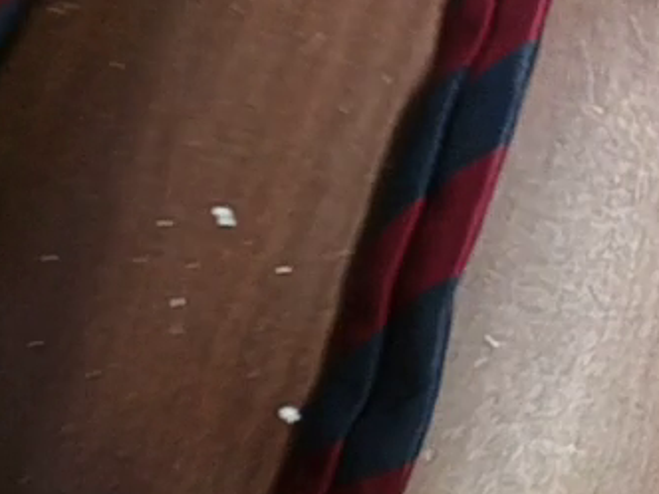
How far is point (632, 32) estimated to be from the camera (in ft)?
0.525

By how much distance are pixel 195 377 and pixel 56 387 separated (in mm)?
38

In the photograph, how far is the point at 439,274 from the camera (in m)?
0.158

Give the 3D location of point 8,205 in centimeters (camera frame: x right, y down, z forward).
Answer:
(-8.5, -1.0, 16.4)

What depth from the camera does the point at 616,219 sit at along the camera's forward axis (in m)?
0.157

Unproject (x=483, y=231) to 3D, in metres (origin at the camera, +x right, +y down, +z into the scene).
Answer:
(0.037, -0.004, 0.159)

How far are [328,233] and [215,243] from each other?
0.028 metres

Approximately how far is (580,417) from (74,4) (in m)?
0.172

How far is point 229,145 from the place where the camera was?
0.533 ft

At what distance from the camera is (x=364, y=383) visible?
0.515 ft

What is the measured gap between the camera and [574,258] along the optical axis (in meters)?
0.157

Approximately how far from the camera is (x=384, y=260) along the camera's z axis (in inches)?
6.26

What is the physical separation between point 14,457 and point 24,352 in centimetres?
2.9

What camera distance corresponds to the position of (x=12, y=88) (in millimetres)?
166

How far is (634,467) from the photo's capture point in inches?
6.03

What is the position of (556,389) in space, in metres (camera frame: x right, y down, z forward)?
(0.056, 0.036, 0.155)

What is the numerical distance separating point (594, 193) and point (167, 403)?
118 millimetres

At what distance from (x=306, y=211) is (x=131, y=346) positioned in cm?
5.5
